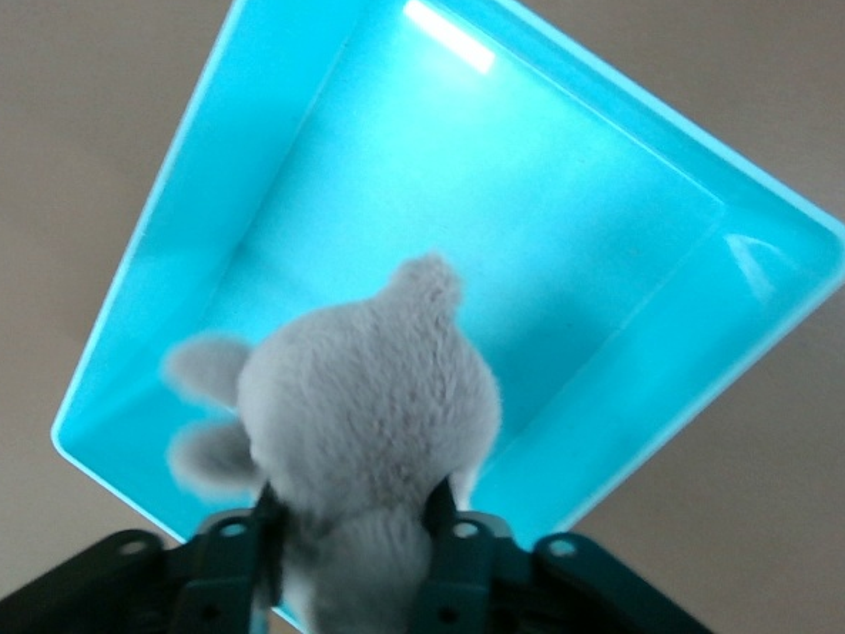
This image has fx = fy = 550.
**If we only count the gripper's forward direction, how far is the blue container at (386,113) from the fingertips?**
The remaining forward travel before the fingers are even with the blue container at (386,113) is 15.8 cm.

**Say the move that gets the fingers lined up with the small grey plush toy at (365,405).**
Depth aside, aligning with the small grey plush toy at (365,405) needs a move of 0.3 cm to the right and 4.0 cm up.

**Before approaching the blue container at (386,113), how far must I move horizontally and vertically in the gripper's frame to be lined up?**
In the tool frame, pointing the fingers straight at the blue container at (386,113) calls for a shift of 0.5 cm to the right and 15.2 cm up.

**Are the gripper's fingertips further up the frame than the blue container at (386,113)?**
No.

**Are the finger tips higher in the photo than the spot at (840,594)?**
Yes.

